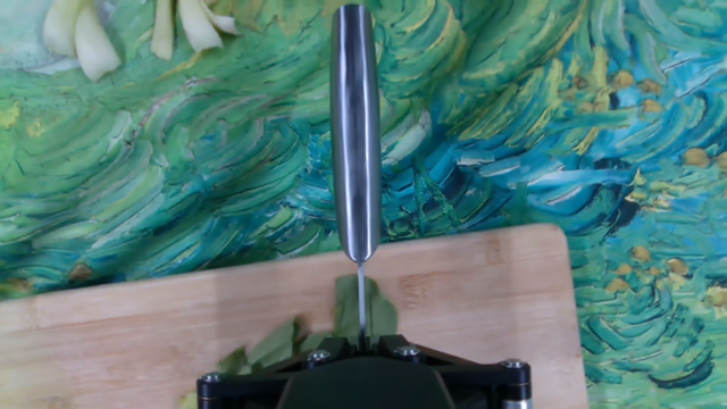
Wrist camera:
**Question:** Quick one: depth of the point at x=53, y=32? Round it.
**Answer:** 30 cm

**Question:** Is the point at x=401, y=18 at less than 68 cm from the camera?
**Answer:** yep

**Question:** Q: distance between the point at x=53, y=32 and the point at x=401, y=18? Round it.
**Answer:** 20 cm

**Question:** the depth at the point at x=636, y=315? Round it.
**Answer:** 32 cm

